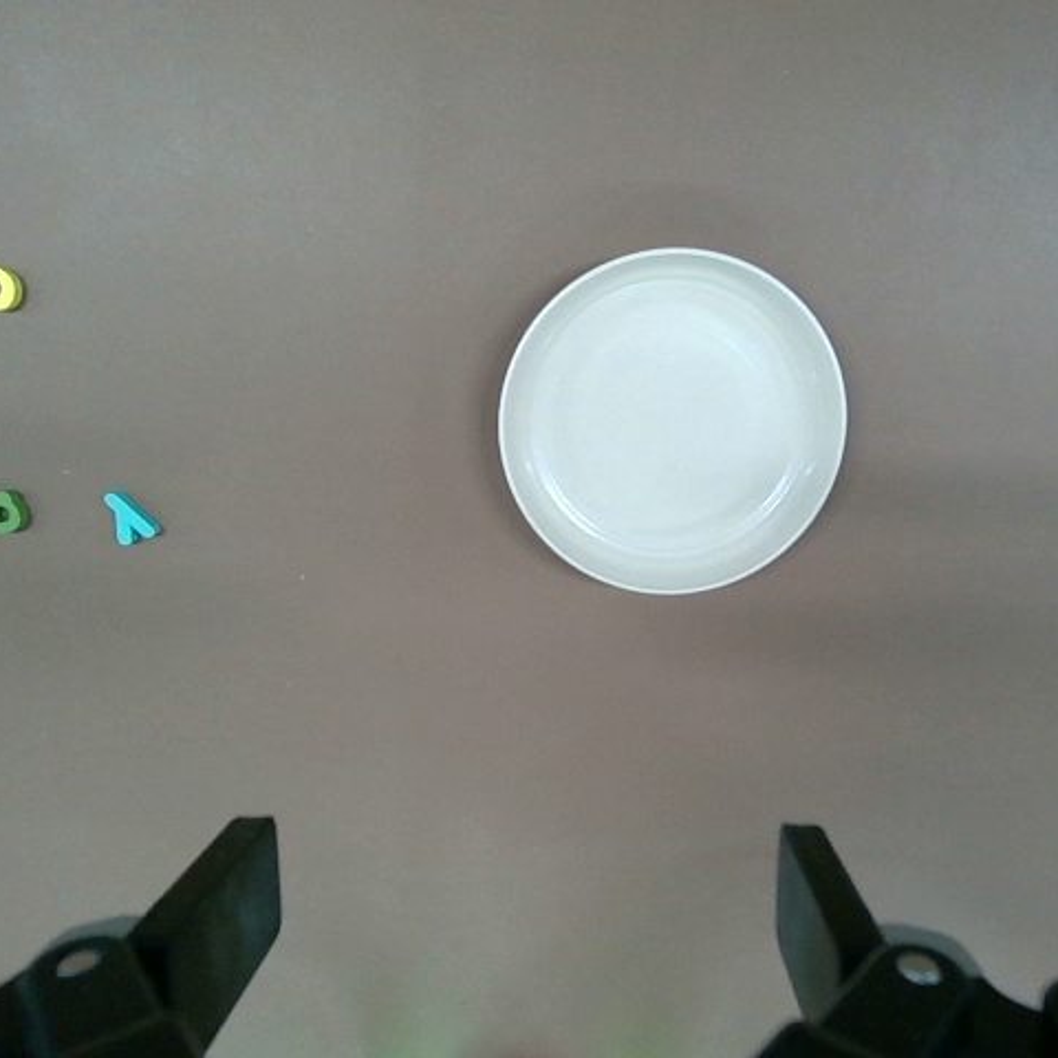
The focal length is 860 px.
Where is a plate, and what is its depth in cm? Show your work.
Location: (671, 413)
Edges: (499, 422), (845, 422)
Span in the image = 845 - 499 = 346 px
Real span: about 19.7 cm
Depth = focal length * real span / span in the image = 860 * 19.7 / 346 = 49.0 cm
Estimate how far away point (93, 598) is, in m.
0.531
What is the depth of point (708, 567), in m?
0.518
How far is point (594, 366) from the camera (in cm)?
49.2
